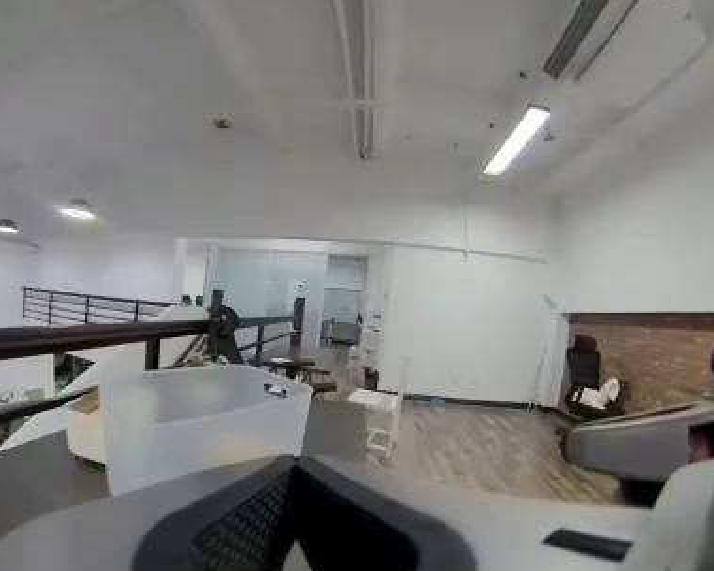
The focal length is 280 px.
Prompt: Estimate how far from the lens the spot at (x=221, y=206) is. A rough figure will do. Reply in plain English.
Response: Along the camera's viewing axis, the spot at (x=221, y=206) is 395 centimetres out.

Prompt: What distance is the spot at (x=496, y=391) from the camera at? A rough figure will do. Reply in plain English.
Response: The camera sees the spot at (x=496, y=391) at a depth of 392 centimetres.

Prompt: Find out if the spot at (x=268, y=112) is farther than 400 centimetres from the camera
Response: no

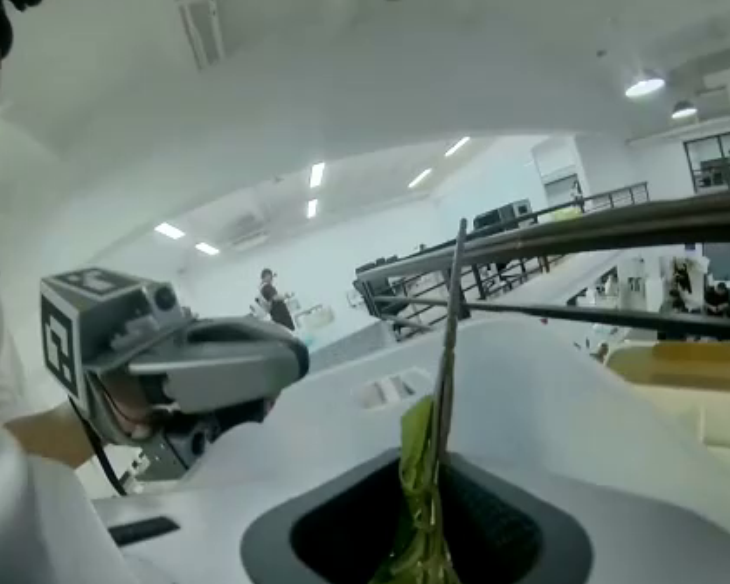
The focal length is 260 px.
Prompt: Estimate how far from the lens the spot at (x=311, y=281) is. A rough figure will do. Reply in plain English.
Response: Along the camera's viewing axis, the spot at (x=311, y=281) is 601 centimetres out.

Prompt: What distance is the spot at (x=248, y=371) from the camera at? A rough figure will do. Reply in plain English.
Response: The camera sees the spot at (x=248, y=371) at a depth of 13 centimetres.

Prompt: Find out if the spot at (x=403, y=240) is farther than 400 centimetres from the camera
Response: yes

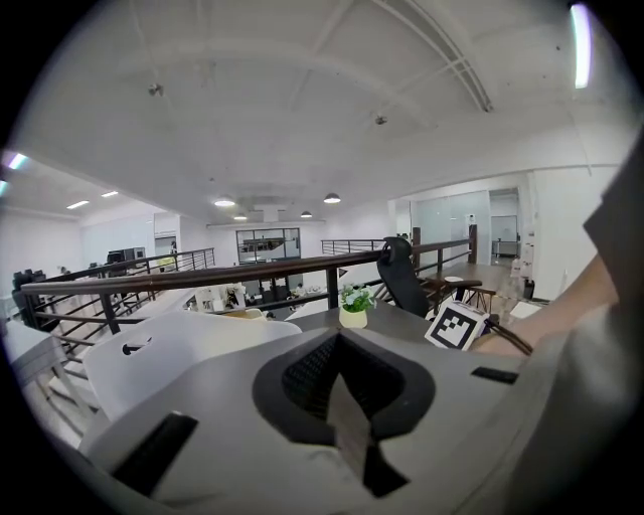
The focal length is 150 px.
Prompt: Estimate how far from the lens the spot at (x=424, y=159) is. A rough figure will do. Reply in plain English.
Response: Along the camera's viewing axis, the spot at (x=424, y=159) is 277 centimetres out.

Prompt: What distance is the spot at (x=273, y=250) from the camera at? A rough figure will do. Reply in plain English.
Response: The camera sees the spot at (x=273, y=250) at a depth of 639 centimetres.

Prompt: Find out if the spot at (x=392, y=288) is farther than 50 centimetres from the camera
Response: yes

